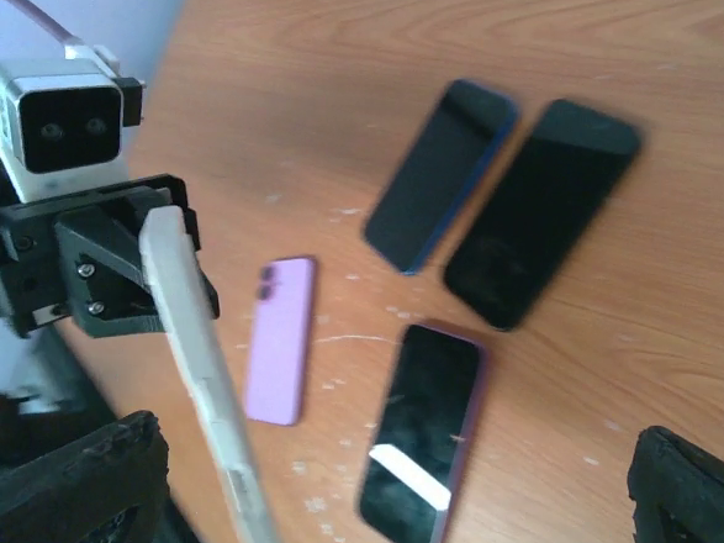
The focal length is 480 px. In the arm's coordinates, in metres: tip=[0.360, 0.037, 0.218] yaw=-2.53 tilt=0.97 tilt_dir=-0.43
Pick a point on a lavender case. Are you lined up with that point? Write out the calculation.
Lavender case: at (284, 309)
Going straight down, the gripper lands at: (640, 427)
Gap right in the picture: about -0.282 m
Gap up in the picture: about 0.103 m
Picture right, in the arm's axes = (cos(yaw), sin(yaw)) = (cos(-2.53), sin(-2.53)) = (-0.819, -0.574)
Picture up, in the arm's axes = (-sin(yaw), cos(yaw)) = (0.574, -0.819)
Move = gap right * picture right + gap up * picture up = -0.282 * (-0.819, -0.574) + 0.103 * (0.574, -0.819) = (0.290, 0.078) m
New position = tip + move = (0.360, 0.037) + (0.290, 0.078) = (0.650, 0.115) m
Length of the move = sqrt(0.290^2 + 0.078^2) = 0.300 m
Lined up (within 0.02 m)? 0.300 >= 0.02, so no
